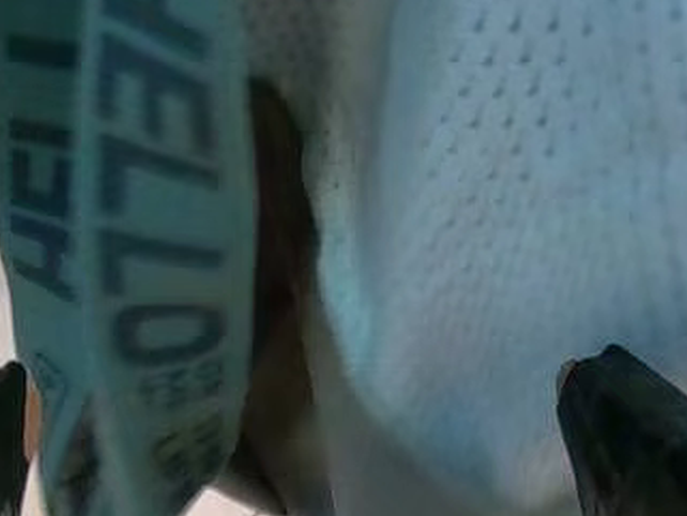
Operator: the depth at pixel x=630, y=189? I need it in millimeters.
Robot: about 98 mm
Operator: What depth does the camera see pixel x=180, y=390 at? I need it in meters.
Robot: about 0.143 m
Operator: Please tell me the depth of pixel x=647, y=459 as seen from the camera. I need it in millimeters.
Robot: about 85 mm
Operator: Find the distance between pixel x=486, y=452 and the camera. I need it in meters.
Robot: about 0.119 m
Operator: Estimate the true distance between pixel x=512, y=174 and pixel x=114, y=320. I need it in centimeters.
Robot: about 6.9 cm
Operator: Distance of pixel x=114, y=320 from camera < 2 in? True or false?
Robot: false
